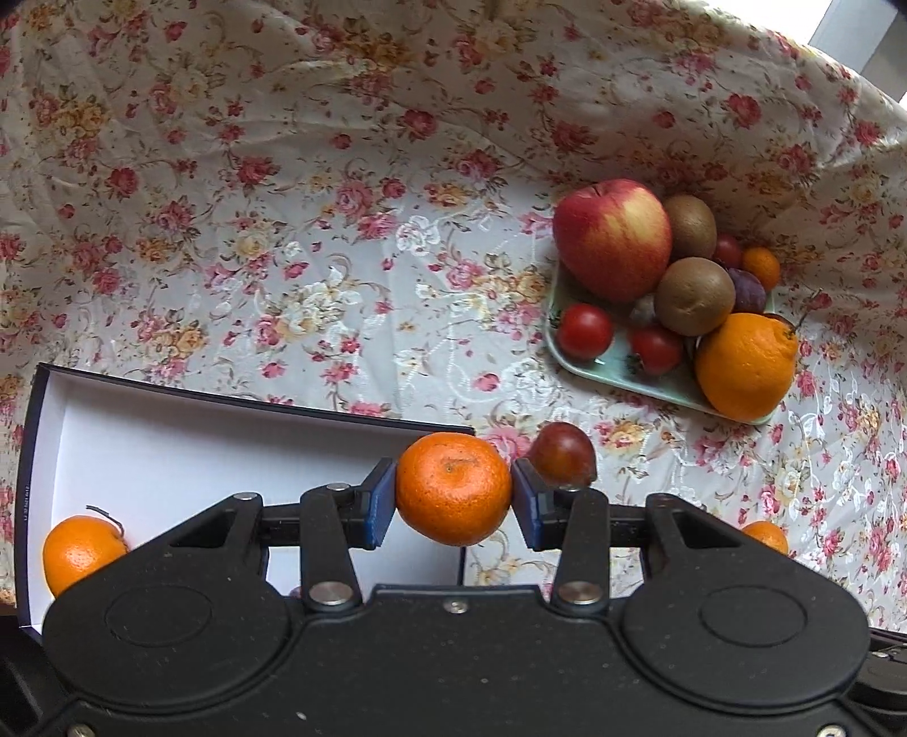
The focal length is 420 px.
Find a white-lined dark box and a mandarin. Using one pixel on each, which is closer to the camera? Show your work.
White-lined dark box: pixel (170, 431), depth ≈ 22.4 cm
Mandarin: pixel (454, 488), depth ≈ 12.6 cm
Compare the depths: 12.6 < 22.4
Closer: mandarin
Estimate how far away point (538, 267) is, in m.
0.277
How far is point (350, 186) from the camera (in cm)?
28.1
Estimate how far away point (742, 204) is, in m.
0.245
